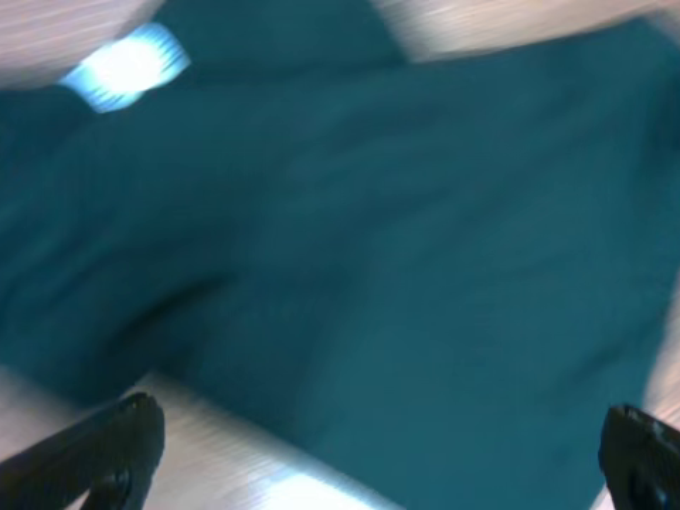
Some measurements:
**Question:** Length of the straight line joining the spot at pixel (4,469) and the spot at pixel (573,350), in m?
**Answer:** Around 0.383 meters.

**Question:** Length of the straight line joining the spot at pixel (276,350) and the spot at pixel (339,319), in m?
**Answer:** Around 0.048 meters.

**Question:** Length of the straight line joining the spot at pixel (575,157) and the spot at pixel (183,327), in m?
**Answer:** Around 0.315 meters.

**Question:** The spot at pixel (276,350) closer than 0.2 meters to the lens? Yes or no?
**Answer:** No.

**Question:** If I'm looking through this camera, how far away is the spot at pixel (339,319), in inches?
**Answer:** Around 12.9 inches.

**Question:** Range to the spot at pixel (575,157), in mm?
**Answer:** Around 345 millimeters.

